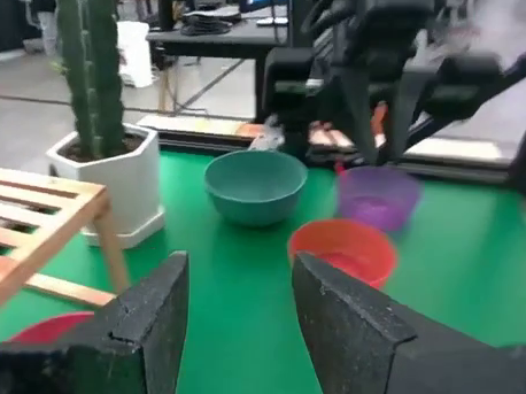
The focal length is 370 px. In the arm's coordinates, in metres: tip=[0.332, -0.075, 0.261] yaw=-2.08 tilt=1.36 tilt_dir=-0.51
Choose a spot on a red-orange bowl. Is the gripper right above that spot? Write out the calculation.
Red-orange bowl: pixel (341, 250)
Going straight down, the gripper lands: below the picture
Gap right in the picture ≈ 0.165 m
Gap up in the picture ≈ 0.304 m
Picture right, in the arm's axes = (cos(yaw), sin(yaw)) = (cos(-2.08), sin(-2.08)) = (-0.487, -0.873)
Picture up, in the arm's axes = (-sin(yaw), cos(yaw)) = (0.873, -0.487)
Move = gap right · picture right + gap up · picture up = 0.165 · (-0.487, -0.873) + 0.304 · (0.873, -0.487) = (0.185, -0.292) m
New position = tip + move = (0.332, -0.075) + (0.185, -0.292) = (0.517, -0.367) m
Distance to move = √(0.185² + (-0.292)²) = 0.346 m
Lined up (within 0.02 m)? 0.346 ≥ 0.02, so no
